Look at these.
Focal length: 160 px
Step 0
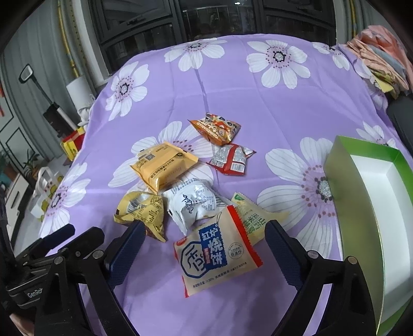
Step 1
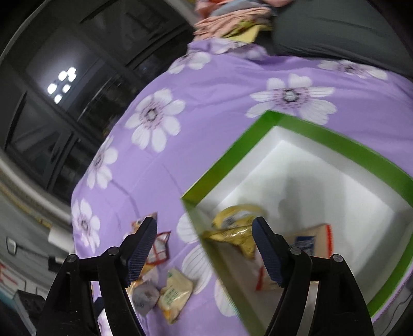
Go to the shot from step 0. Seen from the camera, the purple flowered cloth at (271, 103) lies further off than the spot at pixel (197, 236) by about 0.216 meters.
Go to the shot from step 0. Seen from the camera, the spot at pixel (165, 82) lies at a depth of 0.478 meters.
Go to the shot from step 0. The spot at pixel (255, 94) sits 0.417 meters from the camera.
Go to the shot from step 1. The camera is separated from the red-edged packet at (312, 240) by 0.142 meters.
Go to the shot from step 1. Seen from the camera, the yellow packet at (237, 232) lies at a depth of 0.175 meters.
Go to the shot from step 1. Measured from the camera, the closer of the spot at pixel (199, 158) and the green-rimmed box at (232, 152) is the green-rimmed box at (232, 152).
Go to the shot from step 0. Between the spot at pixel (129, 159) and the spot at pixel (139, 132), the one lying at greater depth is the spot at pixel (139, 132).
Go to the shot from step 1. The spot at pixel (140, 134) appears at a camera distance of 0.540 meters.
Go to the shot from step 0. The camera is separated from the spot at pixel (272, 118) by 0.339 meters.
